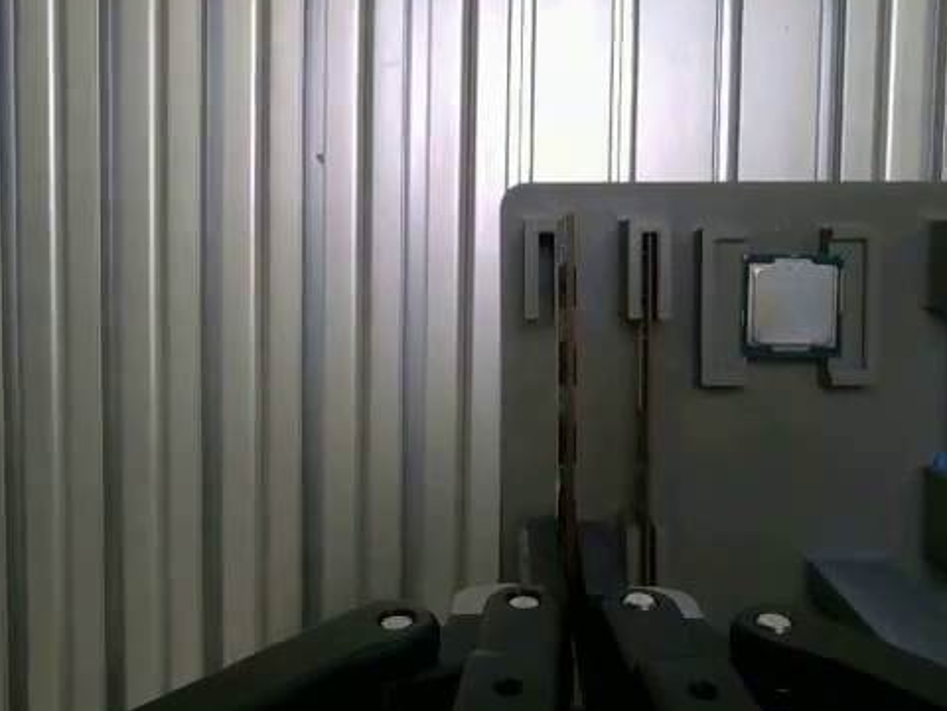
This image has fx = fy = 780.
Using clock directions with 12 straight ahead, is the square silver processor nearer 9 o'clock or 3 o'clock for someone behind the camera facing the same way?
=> 3 o'clock
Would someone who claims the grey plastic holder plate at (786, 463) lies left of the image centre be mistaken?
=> yes
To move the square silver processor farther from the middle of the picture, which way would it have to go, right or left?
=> right
